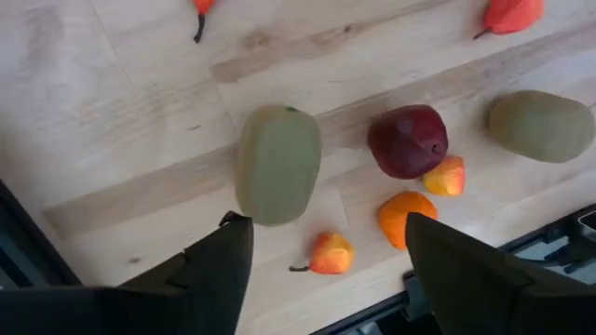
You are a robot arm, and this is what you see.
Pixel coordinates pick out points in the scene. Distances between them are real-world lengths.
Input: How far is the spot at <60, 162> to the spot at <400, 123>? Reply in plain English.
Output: The distance separating the spot at <60, 162> and the spot at <400, 123> is roughly 20.0 centimeters.
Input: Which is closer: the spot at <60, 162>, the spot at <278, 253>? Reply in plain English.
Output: Measured from the camera, the closer of the spot at <60, 162> and the spot at <278, 253> is the spot at <60, 162>.
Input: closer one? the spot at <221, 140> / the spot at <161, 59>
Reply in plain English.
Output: Weighing the spot at <221, 140> against the spot at <161, 59> for camera distance, the nearer is the spot at <161, 59>.
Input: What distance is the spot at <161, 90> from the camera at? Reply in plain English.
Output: The scene depth at the spot at <161, 90> is 17.4 centimeters.
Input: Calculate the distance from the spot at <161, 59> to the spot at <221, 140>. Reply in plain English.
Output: The vector from the spot at <161, 59> to the spot at <221, 140> has a length of 5.7 centimeters.
